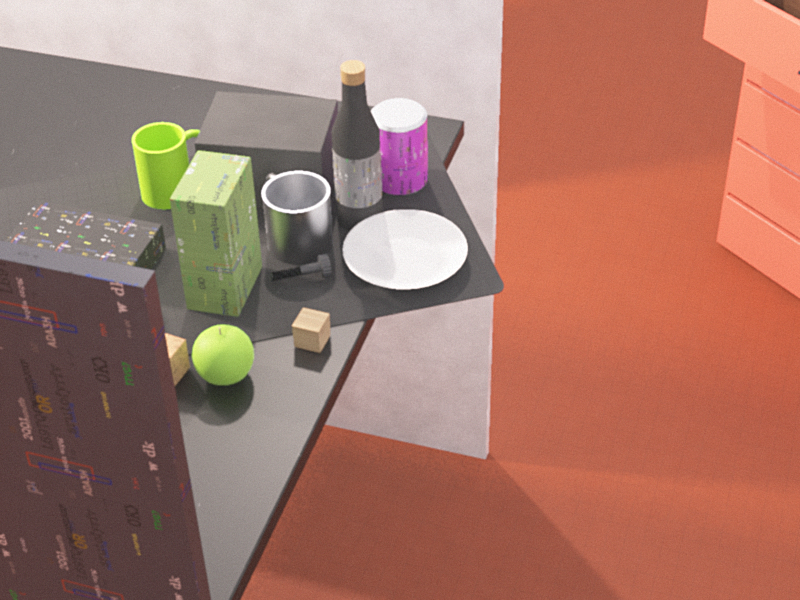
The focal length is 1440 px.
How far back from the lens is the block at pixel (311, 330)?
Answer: 1.68m.
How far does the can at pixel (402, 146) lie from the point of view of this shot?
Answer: 1.86m.
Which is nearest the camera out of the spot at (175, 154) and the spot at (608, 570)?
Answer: The spot at (175, 154).
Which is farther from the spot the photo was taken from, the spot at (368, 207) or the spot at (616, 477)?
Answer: The spot at (616, 477).
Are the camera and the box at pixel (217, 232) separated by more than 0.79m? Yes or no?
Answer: Yes.
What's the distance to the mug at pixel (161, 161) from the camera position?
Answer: 1.86m.
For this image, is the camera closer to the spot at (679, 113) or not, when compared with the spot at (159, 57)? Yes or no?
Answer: No.
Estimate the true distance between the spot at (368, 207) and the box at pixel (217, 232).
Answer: 0.25m.
